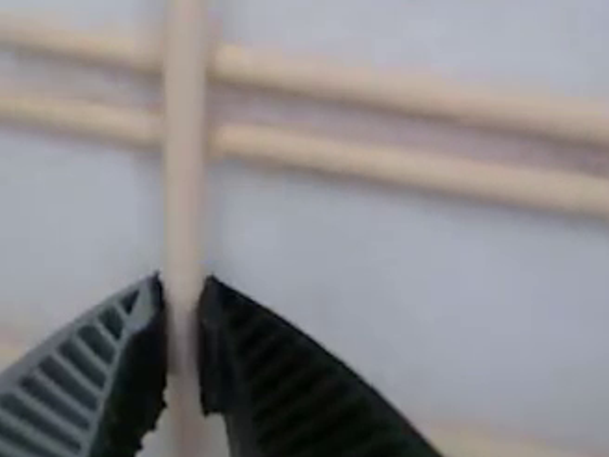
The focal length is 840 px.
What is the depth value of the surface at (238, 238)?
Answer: 138 millimetres
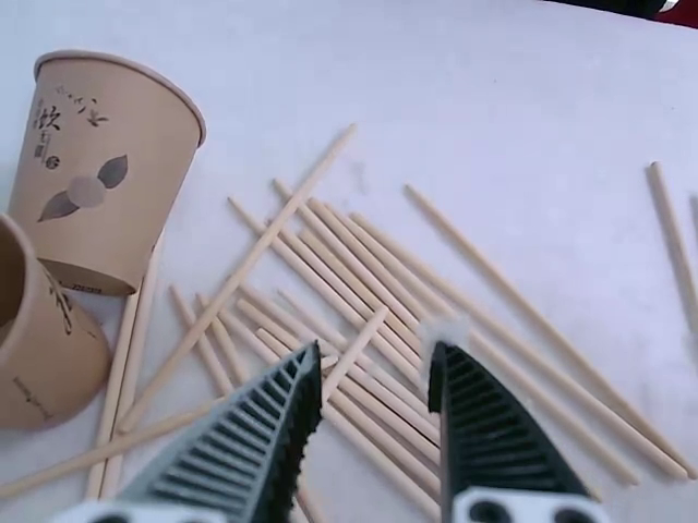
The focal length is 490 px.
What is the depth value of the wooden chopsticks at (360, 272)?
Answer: 215 millimetres
